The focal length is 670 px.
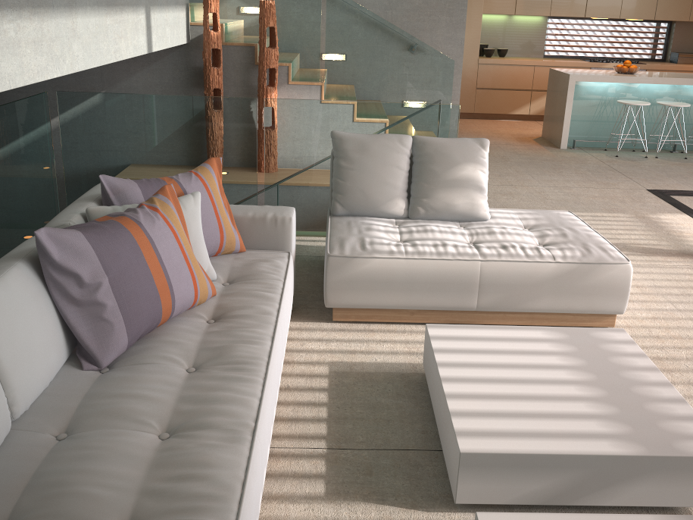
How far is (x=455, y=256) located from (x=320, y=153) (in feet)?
5.11

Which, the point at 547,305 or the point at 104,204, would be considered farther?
the point at 547,305

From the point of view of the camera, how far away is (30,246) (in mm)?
2374

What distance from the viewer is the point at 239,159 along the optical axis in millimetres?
4597

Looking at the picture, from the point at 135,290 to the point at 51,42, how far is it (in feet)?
5.28

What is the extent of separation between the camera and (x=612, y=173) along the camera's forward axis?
22.8 feet

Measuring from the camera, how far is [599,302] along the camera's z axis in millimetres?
3476

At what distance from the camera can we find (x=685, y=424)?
237cm

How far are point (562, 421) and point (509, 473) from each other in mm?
296

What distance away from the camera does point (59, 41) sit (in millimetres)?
3325

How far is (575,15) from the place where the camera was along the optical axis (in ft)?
31.6

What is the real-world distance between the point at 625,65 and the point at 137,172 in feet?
20.3

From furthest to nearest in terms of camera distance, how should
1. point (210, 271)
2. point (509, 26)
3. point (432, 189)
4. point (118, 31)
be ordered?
point (509, 26)
point (118, 31)
point (432, 189)
point (210, 271)

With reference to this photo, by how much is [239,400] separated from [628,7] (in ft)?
31.7

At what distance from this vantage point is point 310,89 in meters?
6.41

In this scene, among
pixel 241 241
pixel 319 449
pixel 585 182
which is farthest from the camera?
pixel 585 182

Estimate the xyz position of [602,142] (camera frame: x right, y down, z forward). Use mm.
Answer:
(3191, -1466, 8211)

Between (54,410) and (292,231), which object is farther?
(292,231)

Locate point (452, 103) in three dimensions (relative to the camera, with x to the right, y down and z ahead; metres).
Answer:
(1.27, -1.87, 7.86)

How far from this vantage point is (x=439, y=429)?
260cm

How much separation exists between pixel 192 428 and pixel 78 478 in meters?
0.34

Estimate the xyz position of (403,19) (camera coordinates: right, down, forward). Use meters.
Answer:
(0.65, -2.76, 7.50)
